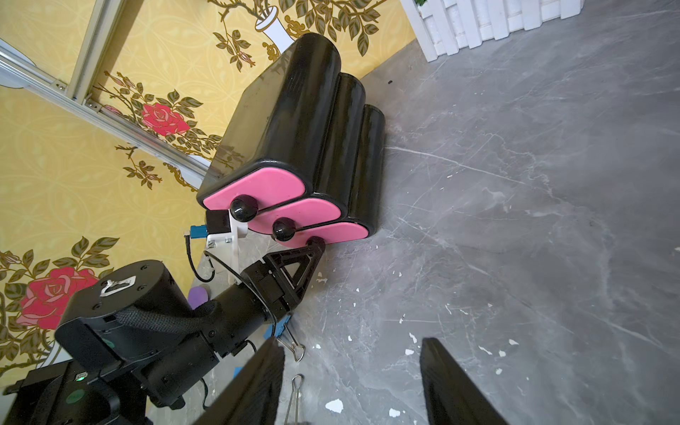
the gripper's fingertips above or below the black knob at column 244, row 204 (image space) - below
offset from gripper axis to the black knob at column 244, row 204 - 119 mm left / 26 mm down
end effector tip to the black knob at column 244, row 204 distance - 223 mm
